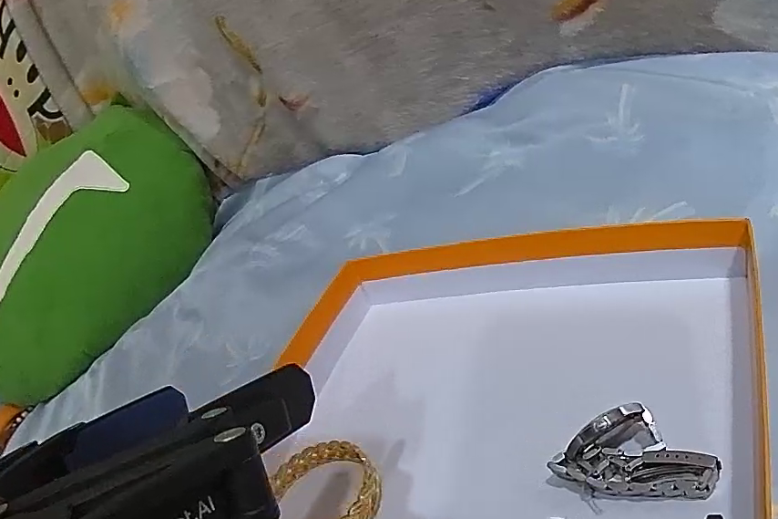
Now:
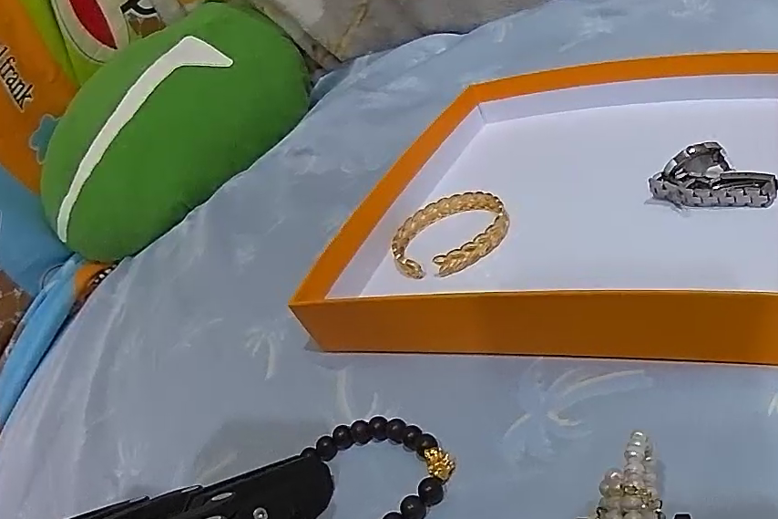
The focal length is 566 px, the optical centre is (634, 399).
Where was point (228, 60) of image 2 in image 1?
[124, 184]
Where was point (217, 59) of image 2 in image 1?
[114, 182]
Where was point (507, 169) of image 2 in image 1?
[388, 394]
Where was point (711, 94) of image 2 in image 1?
[639, 274]
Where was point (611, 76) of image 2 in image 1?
[512, 253]
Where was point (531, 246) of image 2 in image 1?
out of view
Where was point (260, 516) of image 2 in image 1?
on the gripper
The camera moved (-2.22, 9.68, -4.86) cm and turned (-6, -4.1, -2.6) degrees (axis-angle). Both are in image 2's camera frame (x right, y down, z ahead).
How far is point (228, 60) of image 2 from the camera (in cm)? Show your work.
Same point in image 1: (124, 184)
Lens distortion: too large to triangulate
Depth by eye ≈ 40.2 cm
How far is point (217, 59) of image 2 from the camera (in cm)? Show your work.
Same point in image 1: (114, 182)
Lens distortion: too large to triangulate
Depth by eye ≈ 39.5 cm
